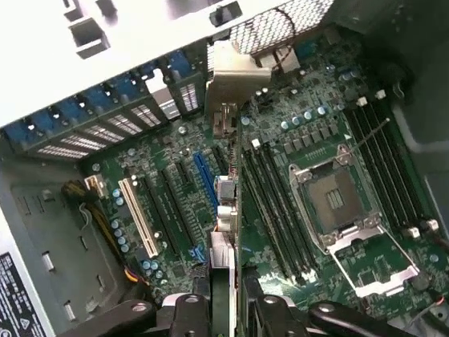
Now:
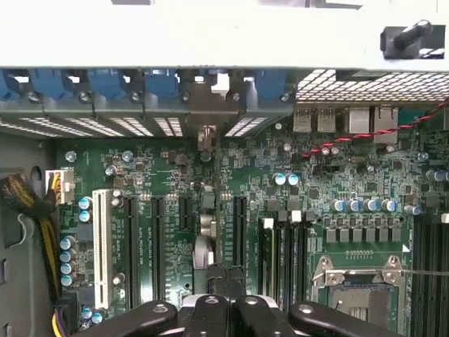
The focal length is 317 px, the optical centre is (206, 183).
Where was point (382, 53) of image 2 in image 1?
[213, 25]
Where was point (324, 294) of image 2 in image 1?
[302, 190]
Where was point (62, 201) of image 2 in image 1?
[101, 195]
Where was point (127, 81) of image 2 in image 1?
[108, 94]
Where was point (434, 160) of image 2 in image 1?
[340, 67]
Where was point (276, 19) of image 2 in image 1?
[158, 33]
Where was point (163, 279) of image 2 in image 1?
[187, 224]
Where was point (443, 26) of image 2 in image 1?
[237, 1]
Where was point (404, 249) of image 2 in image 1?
[347, 137]
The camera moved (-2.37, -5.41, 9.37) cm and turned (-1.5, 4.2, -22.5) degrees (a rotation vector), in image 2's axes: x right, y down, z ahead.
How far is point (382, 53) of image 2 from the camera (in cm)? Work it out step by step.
In image 1: (213, 25)
Lens distortion: small
Corrected for the turn = (213, 25) rotated by (1.5, -4.2, 22.5) degrees = (252, 26)
Disparity in x = 252 − 382 = -130 px
Pixels from centre = 252 − 206 = 46 px
Depth = (focal length × move right − pixels from centre × move ahead) / disparity = (317 × (-2.37) − 46 × 9.37) / (-130) = (-751.29 − 431.02) / (-130) = -1182.31 / (-130) = 9.1 cm
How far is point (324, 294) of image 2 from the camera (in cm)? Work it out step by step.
In image 1: (302, 190)
Lens distortion: small
Corrected for the turn = (302, 190) rotated by (1.5, -4.2, 22.5) degrees = (269, 213)
Disparity in y = 213 − 294 = -81 px
Pixels from centre = 213 − 183 = 30 px
Depth = (focal length × move down − pixels from centre × move ahead) / disparity = (317 × (-5.41) − 30 × 9.37) / (-81) = (-1714.97 − 281.1) / (-81) = -1996.07 / (-81) = 24.6 cm
